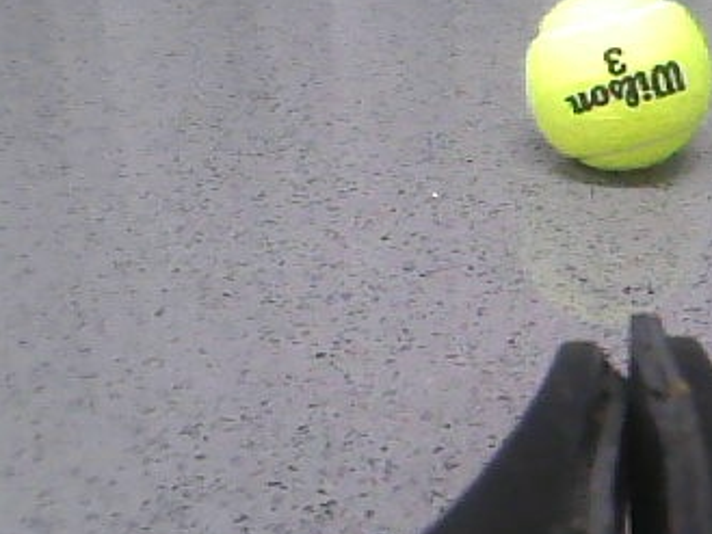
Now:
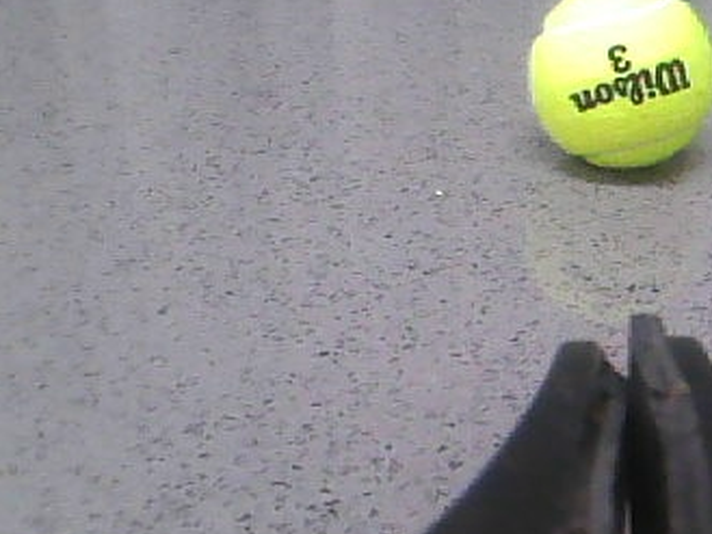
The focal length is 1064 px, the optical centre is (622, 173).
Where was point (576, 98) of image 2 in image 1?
[573, 100]
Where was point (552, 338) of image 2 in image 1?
[548, 339]
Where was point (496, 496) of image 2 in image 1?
on the gripper
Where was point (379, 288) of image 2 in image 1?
[376, 290]
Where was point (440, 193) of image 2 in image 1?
[436, 195]
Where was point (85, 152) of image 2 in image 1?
[82, 154]
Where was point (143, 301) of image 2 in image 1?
[140, 303]
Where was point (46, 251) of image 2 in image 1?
[43, 254]
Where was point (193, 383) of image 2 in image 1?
[190, 385]
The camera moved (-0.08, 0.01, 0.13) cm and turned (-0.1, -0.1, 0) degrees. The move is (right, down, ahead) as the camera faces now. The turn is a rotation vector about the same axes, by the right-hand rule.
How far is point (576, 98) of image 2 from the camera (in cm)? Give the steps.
In image 1: (573, 100)
Lens distortion: small
With the camera's turn undone = (573, 100) rotated by (0.1, 0.1, 0) degrees = (575, 98)
Shift in x = 575 − 576 = -1 px, too small to triangulate
Depth by eye ≈ 35.2 cm
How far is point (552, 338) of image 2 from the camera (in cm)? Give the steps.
In image 1: (548, 339)
Lens distortion: small
With the camera's turn undone = (548, 339) rotated by (0.1, 0.1, 0) degrees = (550, 337)
Shift in x = 550 − 552 = -2 px, too small to triangulate
Depth by eye ≈ 28.1 cm
